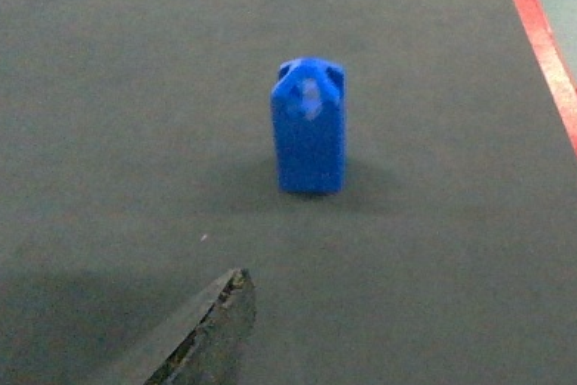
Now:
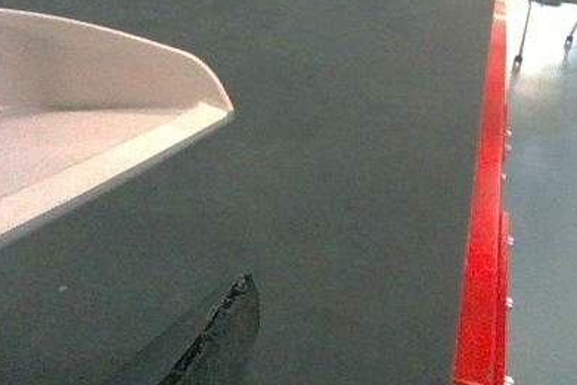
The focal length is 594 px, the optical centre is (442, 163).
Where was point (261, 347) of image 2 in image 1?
[428, 250]
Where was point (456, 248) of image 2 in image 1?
[555, 128]
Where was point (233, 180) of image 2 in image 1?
hidden
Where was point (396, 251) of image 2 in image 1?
[502, 140]
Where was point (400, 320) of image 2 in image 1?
[540, 202]
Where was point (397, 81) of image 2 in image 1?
out of view
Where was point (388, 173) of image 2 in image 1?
[455, 70]
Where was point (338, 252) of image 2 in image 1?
[450, 151]
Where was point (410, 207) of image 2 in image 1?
[493, 97]
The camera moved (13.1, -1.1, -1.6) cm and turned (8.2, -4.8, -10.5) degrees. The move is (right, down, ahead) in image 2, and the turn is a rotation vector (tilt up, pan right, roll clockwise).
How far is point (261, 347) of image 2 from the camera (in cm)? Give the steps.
Same point in image 1: (428, 250)
Lens distortion: small
With the camera's turn undone = (428, 250) rotated by (-8.2, 4.8, 10.5) degrees = (454, 339)
Parallax in x = 454 − 261 = 193 px
Pixels from centre = 454 − 442 = 12 px
Depth = (focal length × move right − pixels from centre × move ahead) / parallax = (594 × 13.1 − 12 × (-1.6)) / 193 = (7781.4 − (-19.2)) / 193 = 7800.6 / 193 = 40.4 cm
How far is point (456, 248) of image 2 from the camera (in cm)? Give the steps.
Same point in image 1: (555, 128)
Lens distortion: small
With the camera's turn undone = (555, 128) rotated by (-8.2, 4.8, 10.5) degrees = (605, 239)
Parallax in x = 605 − 456 = 149 px
Pixels from centre = 605 − 442 = 163 px
Depth = (focal length × move right − pixels from centre × move ahead) / parallax = (594 × 13.1 − 163 × (-1.6)) / 149 = (7781.4 − (-260.8)) / 149 = 8042.2 / 149 = 54.0 cm
